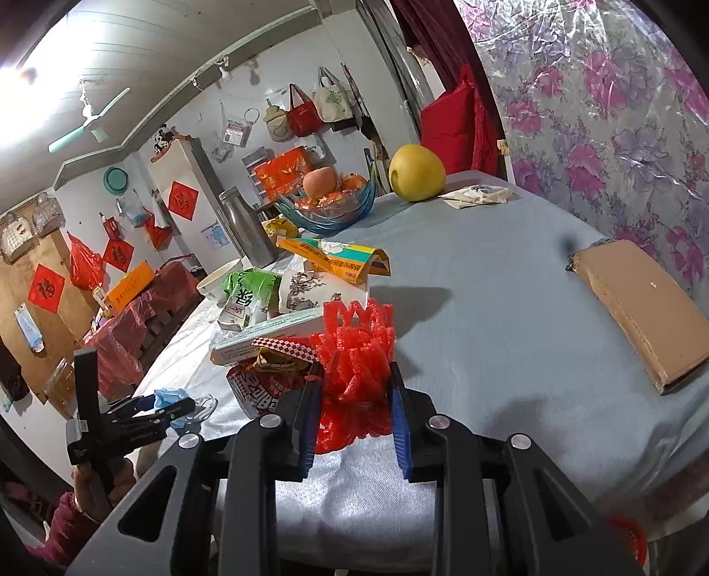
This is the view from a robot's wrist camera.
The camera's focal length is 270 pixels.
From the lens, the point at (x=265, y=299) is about 26 cm away.
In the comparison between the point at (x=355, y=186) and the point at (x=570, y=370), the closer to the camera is the point at (x=570, y=370).
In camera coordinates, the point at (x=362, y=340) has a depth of 13 cm.
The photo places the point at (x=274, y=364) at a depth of 20 cm.
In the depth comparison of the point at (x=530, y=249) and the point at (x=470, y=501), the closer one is the point at (x=470, y=501).
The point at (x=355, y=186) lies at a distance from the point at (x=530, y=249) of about 43 cm.
